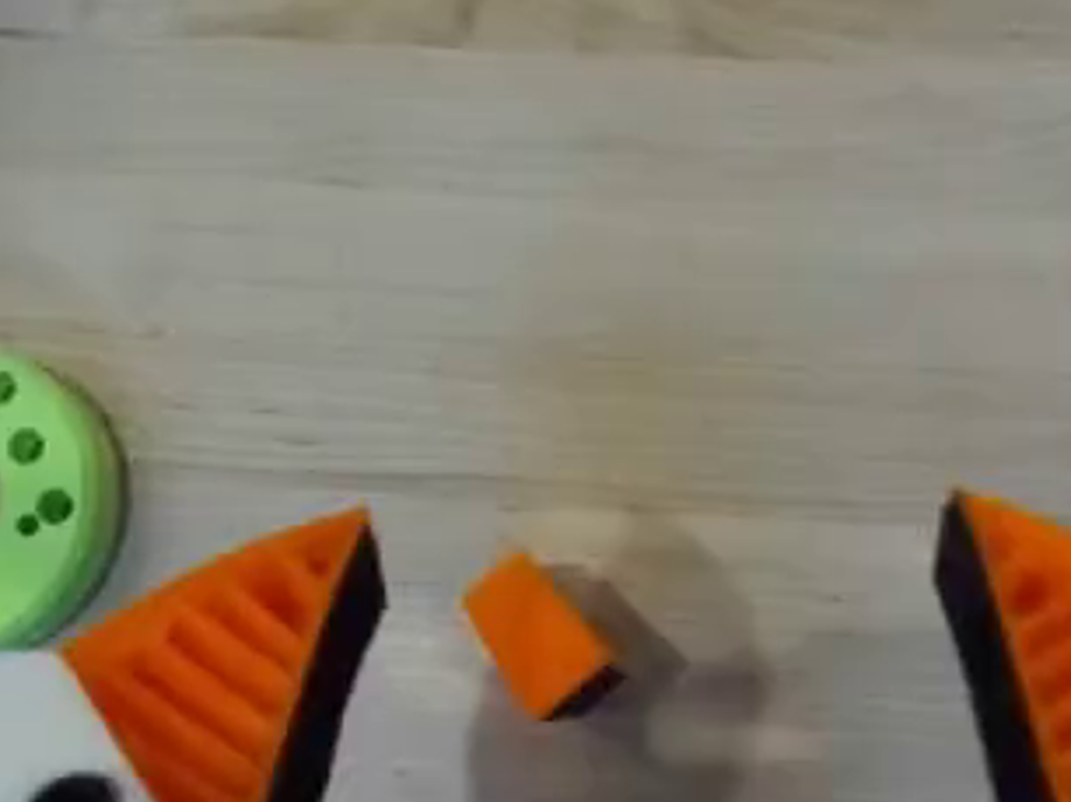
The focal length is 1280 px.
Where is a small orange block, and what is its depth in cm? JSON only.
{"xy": [544, 642], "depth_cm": 27.7}
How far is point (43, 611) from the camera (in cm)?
34.5
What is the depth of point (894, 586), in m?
0.353
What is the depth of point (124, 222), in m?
0.384
